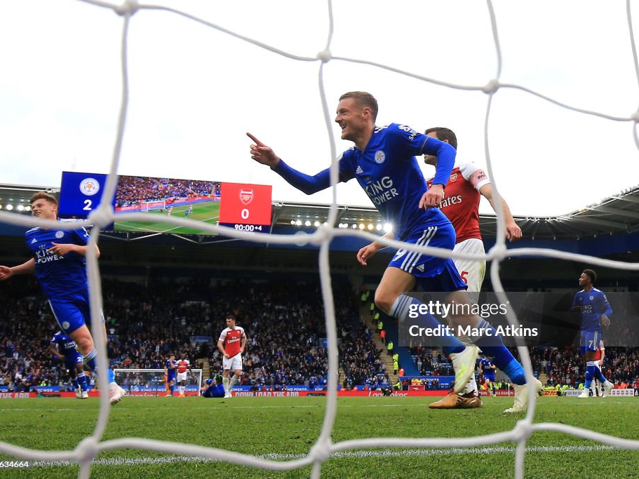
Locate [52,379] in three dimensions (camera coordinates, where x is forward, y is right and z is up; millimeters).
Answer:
(18493, -8536, -4459)

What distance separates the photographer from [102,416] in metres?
1.55

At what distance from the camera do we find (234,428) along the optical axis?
12.8ft

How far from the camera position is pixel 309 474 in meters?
2.32

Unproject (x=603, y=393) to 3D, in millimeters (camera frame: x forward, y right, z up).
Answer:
(13919, 6934, -3748)

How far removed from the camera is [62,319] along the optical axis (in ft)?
16.9

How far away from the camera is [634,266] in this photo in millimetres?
2154

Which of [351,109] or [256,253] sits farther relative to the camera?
[256,253]

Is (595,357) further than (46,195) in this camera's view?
Yes

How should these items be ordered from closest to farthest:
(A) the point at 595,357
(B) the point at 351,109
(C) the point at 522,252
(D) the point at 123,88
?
(D) the point at 123,88
(C) the point at 522,252
(B) the point at 351,109
(A) the point at 595,357

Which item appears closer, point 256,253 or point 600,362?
point 600,362

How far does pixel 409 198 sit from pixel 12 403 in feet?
26.1

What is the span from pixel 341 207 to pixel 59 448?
19.0m

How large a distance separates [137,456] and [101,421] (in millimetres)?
1338

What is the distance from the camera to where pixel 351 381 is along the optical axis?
20657mm

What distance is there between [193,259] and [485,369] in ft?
43.1

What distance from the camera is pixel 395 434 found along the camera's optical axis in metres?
3.36

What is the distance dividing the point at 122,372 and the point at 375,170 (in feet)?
44.9

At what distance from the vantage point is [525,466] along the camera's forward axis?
2.46m

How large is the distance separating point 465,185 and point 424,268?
1.32m

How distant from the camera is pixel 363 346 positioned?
23085mm

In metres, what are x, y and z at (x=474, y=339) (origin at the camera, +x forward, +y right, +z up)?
(4.06, 1.10, -0.71)

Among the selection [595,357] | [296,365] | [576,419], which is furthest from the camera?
[296,365]
